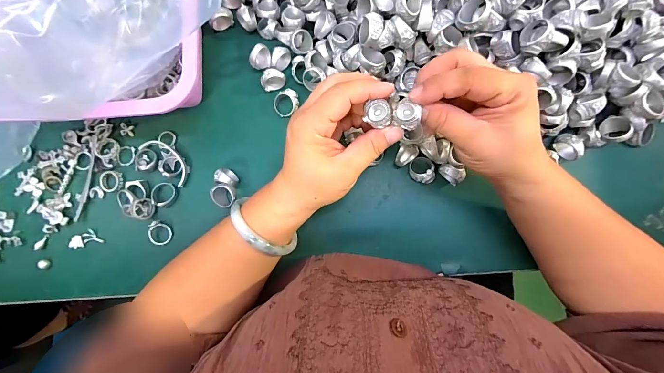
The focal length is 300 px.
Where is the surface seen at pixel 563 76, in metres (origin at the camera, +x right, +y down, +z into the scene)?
(0.207, -0.099, 0.272)

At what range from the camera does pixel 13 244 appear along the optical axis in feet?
1.08

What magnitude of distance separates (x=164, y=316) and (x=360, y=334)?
0.16 metres

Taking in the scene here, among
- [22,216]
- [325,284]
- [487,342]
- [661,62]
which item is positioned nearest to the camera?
[487,342]

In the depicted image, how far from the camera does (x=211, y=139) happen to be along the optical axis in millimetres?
336

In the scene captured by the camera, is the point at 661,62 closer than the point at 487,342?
No

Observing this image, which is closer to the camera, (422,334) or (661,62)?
(422,334)

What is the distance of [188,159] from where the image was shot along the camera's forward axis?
0.33 meters

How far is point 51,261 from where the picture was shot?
0.33 meters

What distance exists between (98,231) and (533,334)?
0.42 meters

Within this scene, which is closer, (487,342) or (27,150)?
(487,342)

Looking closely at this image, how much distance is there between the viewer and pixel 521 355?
0.637 ft

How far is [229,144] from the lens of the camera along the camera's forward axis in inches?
13.21

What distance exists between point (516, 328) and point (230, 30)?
0.39 m

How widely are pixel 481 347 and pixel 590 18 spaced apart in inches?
11.13

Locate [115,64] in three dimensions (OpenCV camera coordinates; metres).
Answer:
(-0.180, -0.101, 0.251)

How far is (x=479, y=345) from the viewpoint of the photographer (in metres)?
0.20

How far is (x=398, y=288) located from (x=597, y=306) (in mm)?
173

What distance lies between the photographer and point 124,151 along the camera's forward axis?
0.34m

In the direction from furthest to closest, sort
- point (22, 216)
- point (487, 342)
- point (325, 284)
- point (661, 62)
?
1. point (22, 216)
2. point (661, 62)
3. point (325, 284)
4. point (487, 342)

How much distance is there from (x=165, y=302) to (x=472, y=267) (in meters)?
0.29

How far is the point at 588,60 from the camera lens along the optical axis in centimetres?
26.6

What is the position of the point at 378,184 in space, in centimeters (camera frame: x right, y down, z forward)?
(5.0, -0.2, 32.6)
